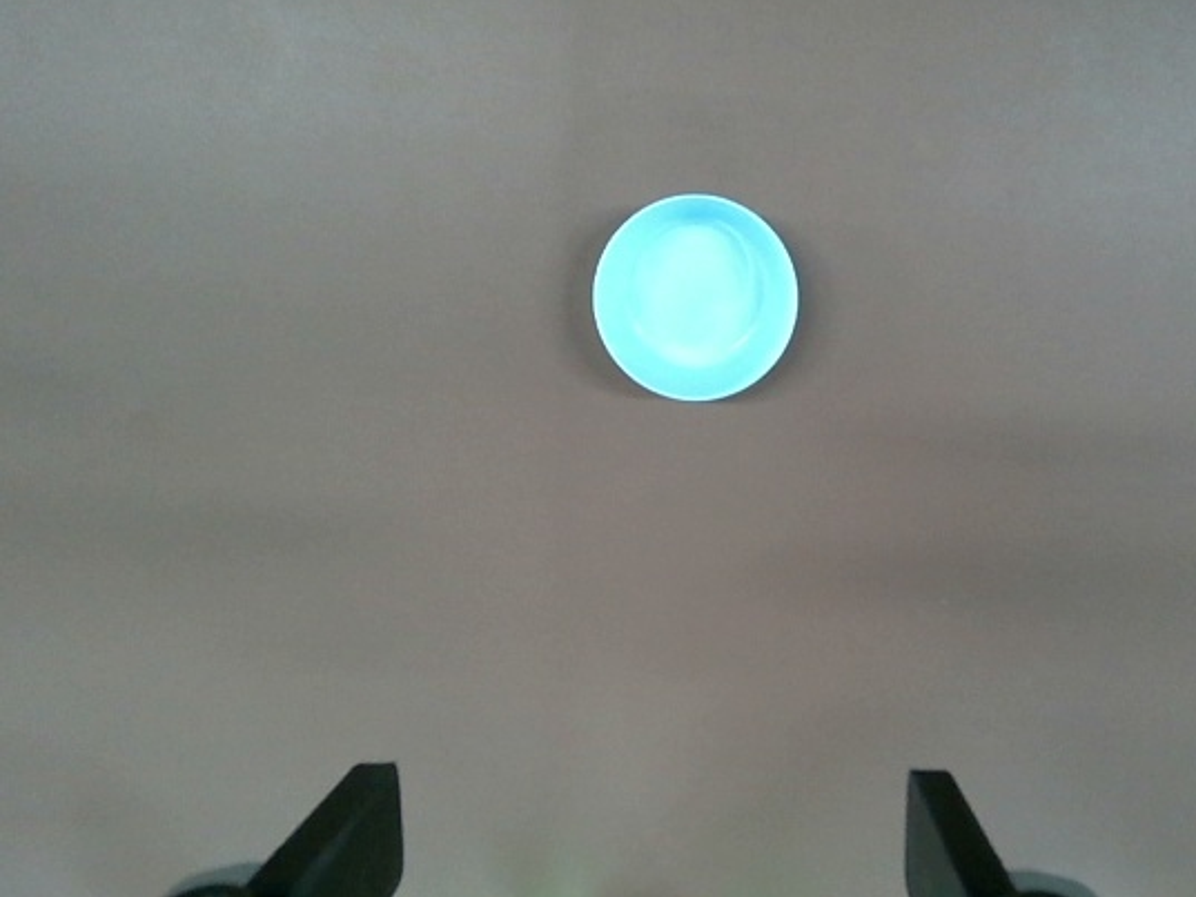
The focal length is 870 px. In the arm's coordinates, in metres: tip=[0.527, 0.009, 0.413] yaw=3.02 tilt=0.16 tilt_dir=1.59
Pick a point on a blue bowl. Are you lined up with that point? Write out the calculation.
Blue bowl: pixel (695, 281)
Spot straight below the gripper: (679, 399)
Error right in the image ≈ 0.011 m
Error up in the image ≈ 0.071 m
Image right, in the arm's axes = (cos(yaw), sin(yaw)) = (cos(3.02), sin(3.02)) = (-0.993, 0.121)
Image up, in the arm's axes = (-sin(yaw), cos(yaw)) = (-0.121, -0.993)
Move = error right × image right + error up × image up = 0.011 × (-0.993, 0.121) + 0.071 × (-0.121, -0.993) = (-0.020, -0.069) m
Target = tip + move = (0.527, 0.009) + (-0.020, -0.069) = (0.507, -0.060) m
Length of the move = √((-0.020)² + (-0.069)²) = 0.072 m
Lined up (within 0.02 m)? 0.072 ≥ 0.02, so no
